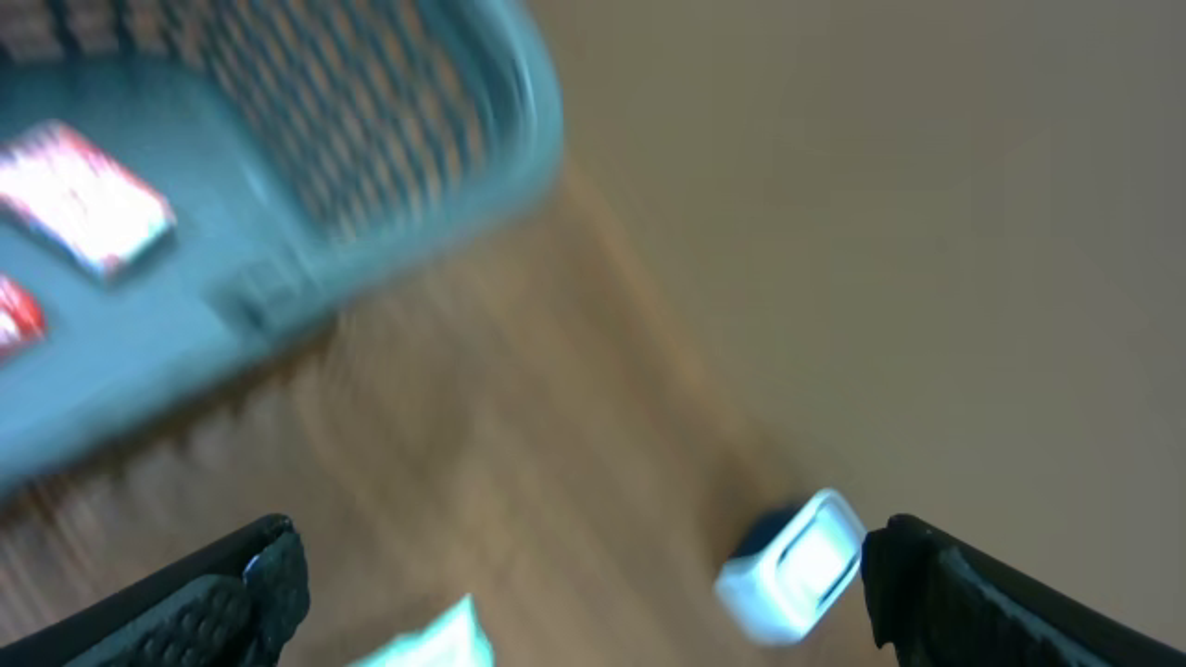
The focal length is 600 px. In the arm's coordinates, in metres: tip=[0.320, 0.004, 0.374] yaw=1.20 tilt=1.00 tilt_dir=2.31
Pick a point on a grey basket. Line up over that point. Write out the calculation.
Grey basket: at (340, 128)
Going straight down, the gripper lands at: (252, 572)
Offset right in the image ≈ -0.021 m, ignoring height (the point only appears right of the landing spot because of the viewpoint)
Offset up in the image ≈ 0.254 m
Image right, in the arm's axes = (cos(yaw), sin(yaw)) = (cos(1.20), sin(1.20)) = (0.362, 0.932)
Image up, in the arm's axes = (-sin(yaw), cos(yaw)) = (-0.932, 0.362)
Move = offset right × image right + offset up × image up = -0.021 × (0.362, 0.932) + 0.254 × (-0.932, 0.362) = (-0.244, 0.072) m
Target = tip + move = (0.320, 0.004) + (-0.244, 0.072) = (0.076, 0.076) m
Distance to move = √((-0.244)² + 0.072²) = 0.254 m
Lined up already (within 0.02 m)? 0.254 ≥ 0.02, so no
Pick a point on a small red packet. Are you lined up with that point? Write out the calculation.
Small red packet: at (84, 202)
Going straight down, the gripper lands at: (252, 572)
Offset right in the image ≈ -0.138 m
Offset up in the image ≈ 0.202 m
Image right, in the arm's axes = (cos(yaw), sin(yaw)) = (cos(1.20), sin(1.20)) = (0.362, 0.932)
Image up, in the arm's axes = (-sin(yaw), cos(yaw)) = (-0.932, 0.362)
Move = offset right × image right + offset up × image up = -0.138 × (0.362, 0.932) + 0.202 × (-0.932, 0.362) = (-0.238, -0.055) m
Target = tip + move = (0.320, 0.004) + (-0.238, -0.055) = (0.082, -0.051) m
Distance to move = √((-0.238)² + (-0.055)²) = 0.244 m
Lined up (within 0.02 m)? 0.244 ≥ 0.02, so no
